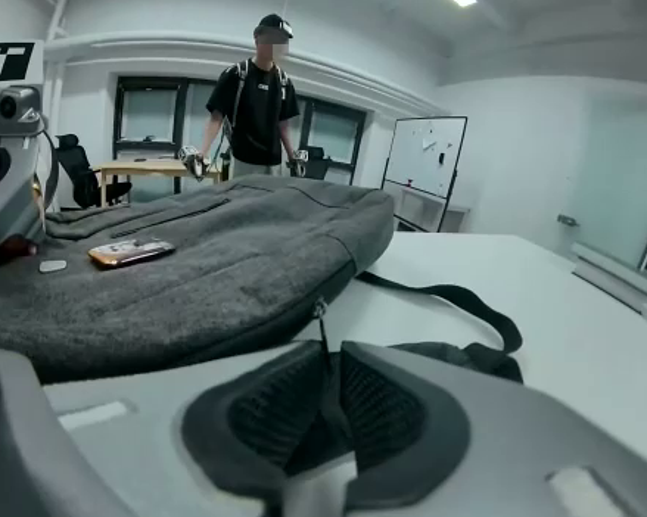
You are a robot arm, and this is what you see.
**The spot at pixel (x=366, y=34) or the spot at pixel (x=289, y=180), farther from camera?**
the spot at pixel (x=366, y=34)

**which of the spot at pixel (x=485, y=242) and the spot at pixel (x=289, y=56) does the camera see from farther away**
the spot at pixel (x=289, y=56)

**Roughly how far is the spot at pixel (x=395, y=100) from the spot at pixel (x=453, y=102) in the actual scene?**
approx. 3 ft

